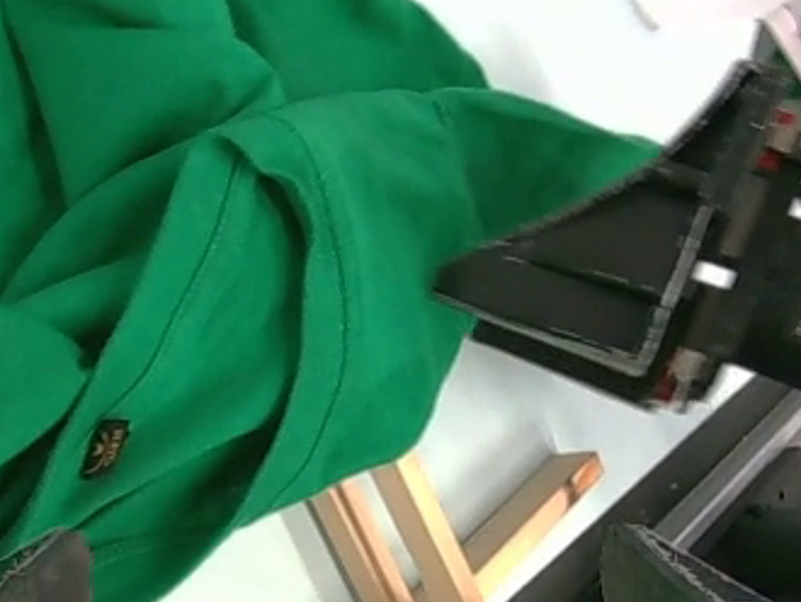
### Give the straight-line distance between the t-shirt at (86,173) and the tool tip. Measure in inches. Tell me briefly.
The distance separating the t-shirt at (86,173) from the fingertips is 6.9 in.

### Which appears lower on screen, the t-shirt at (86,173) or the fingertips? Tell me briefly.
In the image, the fingertips appear lower than the t-shirt at (86,173).

